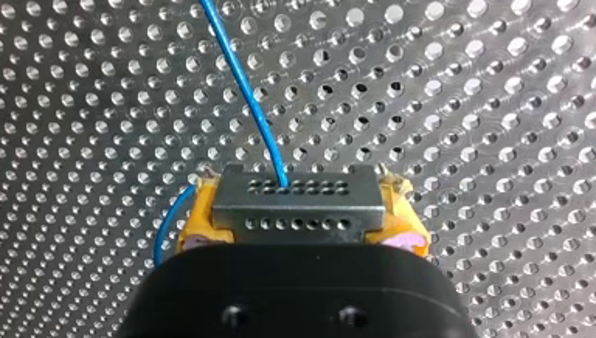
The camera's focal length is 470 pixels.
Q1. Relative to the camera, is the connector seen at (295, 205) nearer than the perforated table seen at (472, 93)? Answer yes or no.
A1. Yes

